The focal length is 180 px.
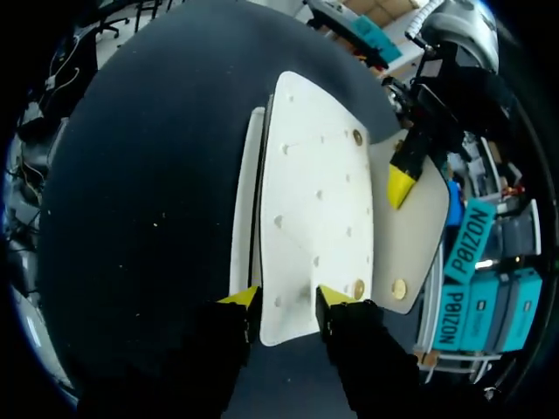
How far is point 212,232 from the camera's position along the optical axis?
14.0 cm

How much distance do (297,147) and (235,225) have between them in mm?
81

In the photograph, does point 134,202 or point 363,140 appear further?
point 363,140

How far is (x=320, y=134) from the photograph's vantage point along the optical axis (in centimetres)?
13.7

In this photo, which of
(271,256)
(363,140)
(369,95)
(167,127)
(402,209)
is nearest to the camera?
(271,256)

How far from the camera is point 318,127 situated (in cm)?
13.6

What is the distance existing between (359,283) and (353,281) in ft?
0.037

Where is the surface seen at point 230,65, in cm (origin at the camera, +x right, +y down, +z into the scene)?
(-7.6, -19.4, 16.9)

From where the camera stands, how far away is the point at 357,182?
0.543 ft

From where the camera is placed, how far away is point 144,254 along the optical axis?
0.106m

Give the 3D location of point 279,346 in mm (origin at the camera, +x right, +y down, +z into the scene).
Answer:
(-10, 129, 152)

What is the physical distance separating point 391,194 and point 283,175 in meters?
0.114

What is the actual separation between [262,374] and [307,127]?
0.231m

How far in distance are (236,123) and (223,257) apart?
129 millimetres

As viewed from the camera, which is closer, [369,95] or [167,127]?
[167,127]

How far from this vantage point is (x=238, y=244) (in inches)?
5.89

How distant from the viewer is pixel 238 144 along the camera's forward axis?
0.164 metres

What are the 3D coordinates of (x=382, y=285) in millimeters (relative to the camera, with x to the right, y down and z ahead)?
(95, 71, 165)

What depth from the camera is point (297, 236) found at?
116 mm

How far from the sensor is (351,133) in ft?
0.554

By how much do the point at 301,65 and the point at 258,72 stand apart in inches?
4.27

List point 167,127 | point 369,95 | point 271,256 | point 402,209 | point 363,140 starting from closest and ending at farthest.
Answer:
point 271,256 < point 167,127 < point 402,209 < point 363,140 < point 369,95
